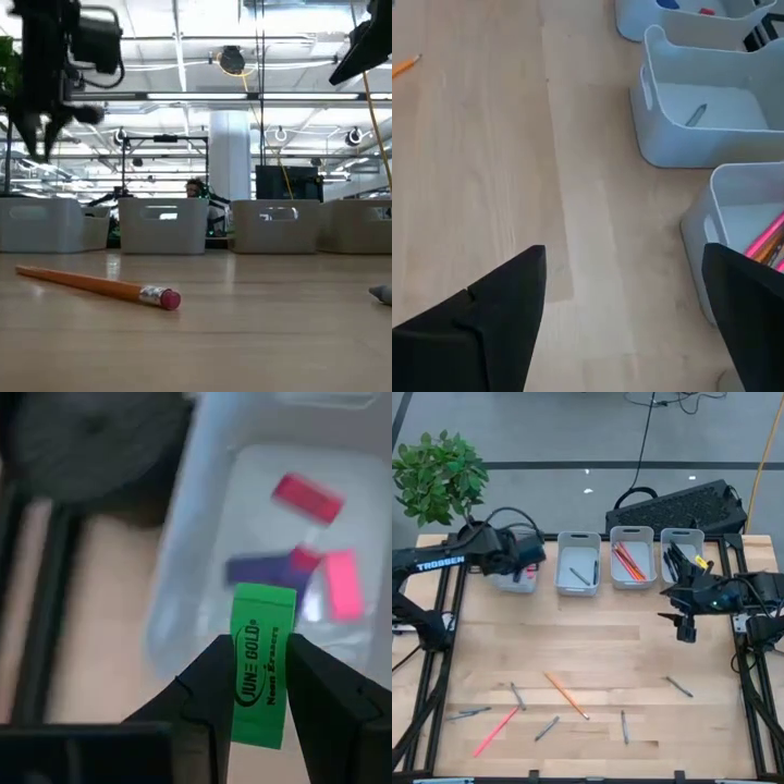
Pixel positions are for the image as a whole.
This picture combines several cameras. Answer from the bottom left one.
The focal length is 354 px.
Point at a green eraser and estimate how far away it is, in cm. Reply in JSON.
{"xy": [262, 653], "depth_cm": 10.8}
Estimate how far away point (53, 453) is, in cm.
19.5
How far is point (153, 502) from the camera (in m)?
0.225
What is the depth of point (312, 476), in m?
0.263
